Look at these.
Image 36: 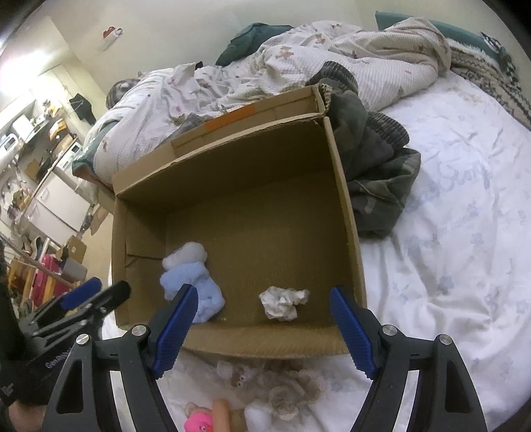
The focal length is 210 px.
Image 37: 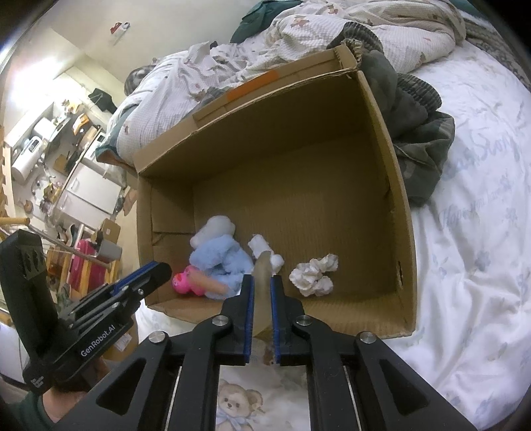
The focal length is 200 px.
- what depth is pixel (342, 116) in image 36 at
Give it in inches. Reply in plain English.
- It's about 8.3 in away.
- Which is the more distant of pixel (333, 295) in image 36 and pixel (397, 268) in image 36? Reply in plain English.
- The more distant is pixel (397, 268) in image 36.
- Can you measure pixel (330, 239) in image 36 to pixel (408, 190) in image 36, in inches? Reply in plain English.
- Just about 4.6 in.
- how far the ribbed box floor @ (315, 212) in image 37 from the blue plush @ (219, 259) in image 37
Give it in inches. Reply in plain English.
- I get 4.9 in.
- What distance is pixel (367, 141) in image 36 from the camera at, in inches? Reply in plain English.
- Its depth is about 8.9 in.
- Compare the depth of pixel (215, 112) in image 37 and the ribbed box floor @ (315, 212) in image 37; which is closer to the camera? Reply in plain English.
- That would be the ribbed box floor @ (315, 212) in image 37.
